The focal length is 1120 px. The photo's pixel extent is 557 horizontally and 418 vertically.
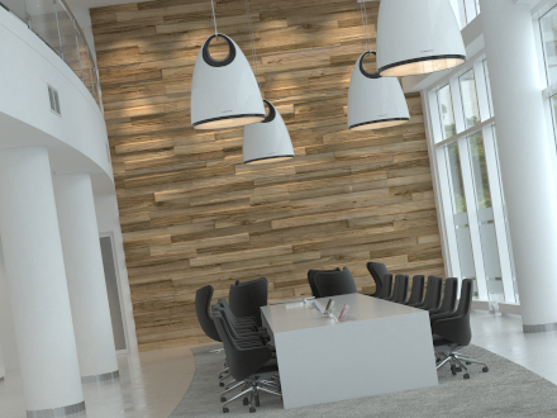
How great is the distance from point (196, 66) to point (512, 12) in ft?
14.2

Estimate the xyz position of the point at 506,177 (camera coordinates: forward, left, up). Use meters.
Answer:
(14.74, -3.02, 0.41)

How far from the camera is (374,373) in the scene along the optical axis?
10643mm

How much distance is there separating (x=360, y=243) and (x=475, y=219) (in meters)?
2.71

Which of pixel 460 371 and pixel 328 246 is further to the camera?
pixel 328 246

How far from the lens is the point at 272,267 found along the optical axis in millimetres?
21907

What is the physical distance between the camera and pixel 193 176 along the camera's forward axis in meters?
22.0

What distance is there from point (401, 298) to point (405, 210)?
23.8ft

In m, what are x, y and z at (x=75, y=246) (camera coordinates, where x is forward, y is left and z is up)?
(16.76, 2.98, -0.56)

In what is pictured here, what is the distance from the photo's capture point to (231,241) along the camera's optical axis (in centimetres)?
2194

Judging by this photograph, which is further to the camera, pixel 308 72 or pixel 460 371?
pixel 308 72

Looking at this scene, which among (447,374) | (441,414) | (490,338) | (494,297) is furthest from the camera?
(494,297)

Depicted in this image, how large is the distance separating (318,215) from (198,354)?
428 cm

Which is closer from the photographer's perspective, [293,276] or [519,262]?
[519,262]

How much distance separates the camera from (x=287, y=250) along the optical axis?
21.9 m

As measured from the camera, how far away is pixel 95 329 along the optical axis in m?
16.7

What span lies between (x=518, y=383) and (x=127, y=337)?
13027 mm

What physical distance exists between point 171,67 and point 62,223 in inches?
243

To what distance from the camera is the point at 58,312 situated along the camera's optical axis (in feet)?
42.7

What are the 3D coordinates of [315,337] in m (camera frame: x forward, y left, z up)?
(10.64, -0.36, -1.23)

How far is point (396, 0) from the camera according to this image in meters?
10.7

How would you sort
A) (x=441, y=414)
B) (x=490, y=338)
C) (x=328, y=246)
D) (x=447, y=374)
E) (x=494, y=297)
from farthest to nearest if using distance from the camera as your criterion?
(x=328, y=246)
(x=494, y=297)
(x=490, y=338)
(x=447, y=374)
(x=441, y=414)

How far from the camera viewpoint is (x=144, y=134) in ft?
72.4
